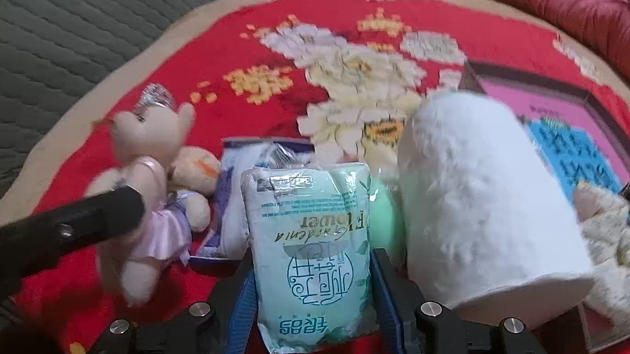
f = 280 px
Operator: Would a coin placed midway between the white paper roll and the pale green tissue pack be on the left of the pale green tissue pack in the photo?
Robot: no
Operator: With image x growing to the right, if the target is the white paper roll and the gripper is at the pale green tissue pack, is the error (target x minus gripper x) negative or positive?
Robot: positive
